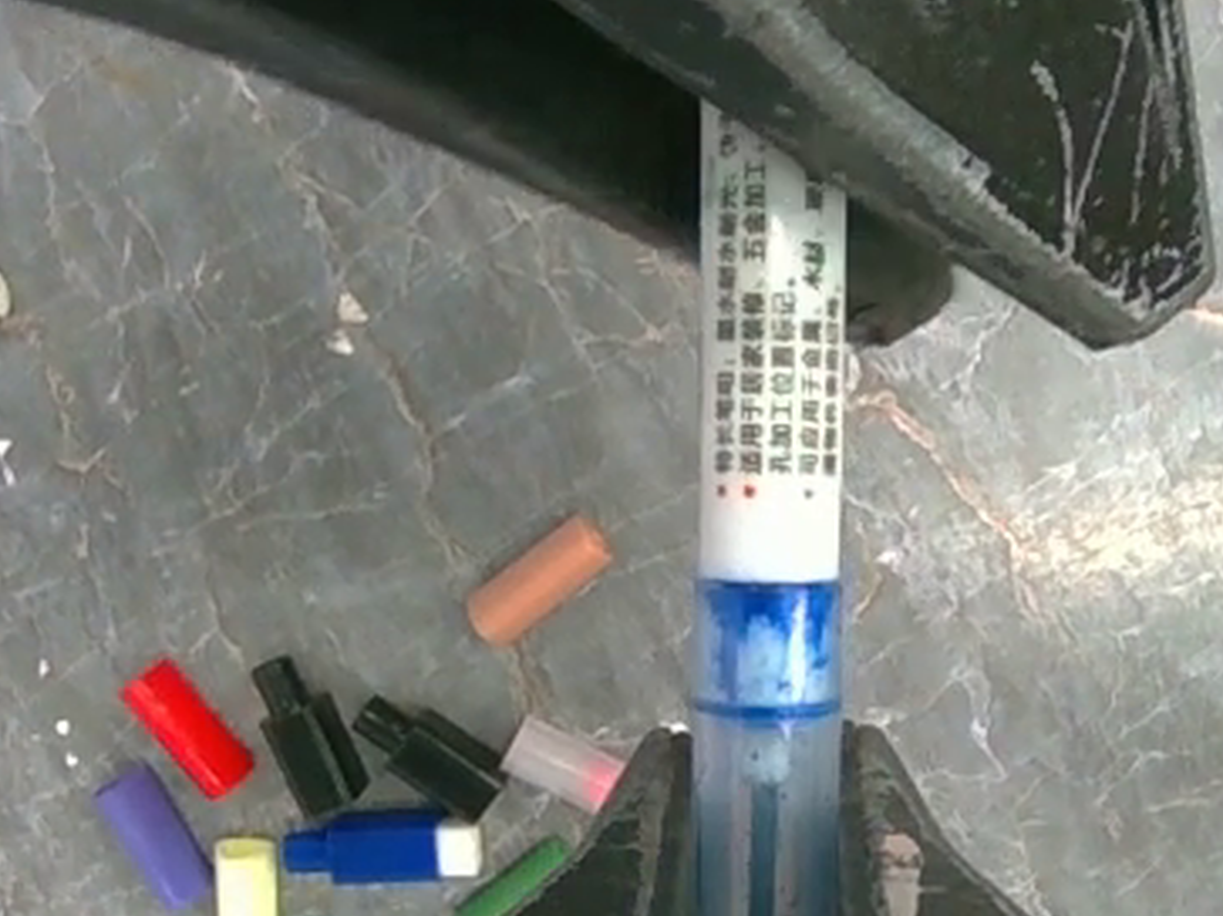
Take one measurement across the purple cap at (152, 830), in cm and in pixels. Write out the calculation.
True size ≈ 3.2 cm
Edges: (117, 777), (199, 900)
Size in pixels = √((199 − 117)² + (900 − 777)²) = 148 px
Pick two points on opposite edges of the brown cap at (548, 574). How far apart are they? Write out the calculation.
True size ≈ 3.3 cm
Edges: (476, 630), (601, 534)
Size in pixels = √((601 − 476)² + (630 − 534)²) = 158 px
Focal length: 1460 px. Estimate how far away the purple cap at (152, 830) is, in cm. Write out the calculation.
Distance = focal length × true size / size in pixels = 1460 × 3.2 / 148 = 31.6 cm
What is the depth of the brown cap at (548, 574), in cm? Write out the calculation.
Distance = focal length × true size / size in pixels = 1460 × 3.3 / 158 = 30.5 cm
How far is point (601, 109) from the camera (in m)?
0.114
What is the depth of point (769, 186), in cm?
10.8
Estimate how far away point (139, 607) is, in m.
0.306
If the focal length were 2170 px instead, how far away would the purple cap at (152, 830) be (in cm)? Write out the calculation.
Distance = focal length × true size / size in pixels = 2170 × 3.2 / 148 = 46.9 cm
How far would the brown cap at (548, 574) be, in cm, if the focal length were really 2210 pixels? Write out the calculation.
Distance = focal length × true size / size in pixels = 2210 × 3.3 / 158 = 46.2 cm
